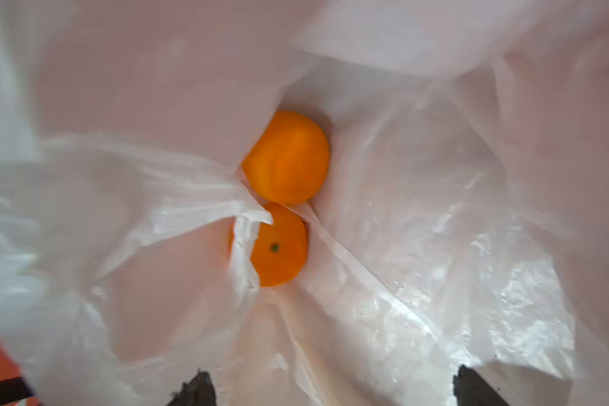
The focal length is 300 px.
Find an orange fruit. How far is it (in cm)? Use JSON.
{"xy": [284, 165], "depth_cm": 24.3}
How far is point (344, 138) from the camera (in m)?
0.258
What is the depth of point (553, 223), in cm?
14.4
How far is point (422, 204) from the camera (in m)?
0.198
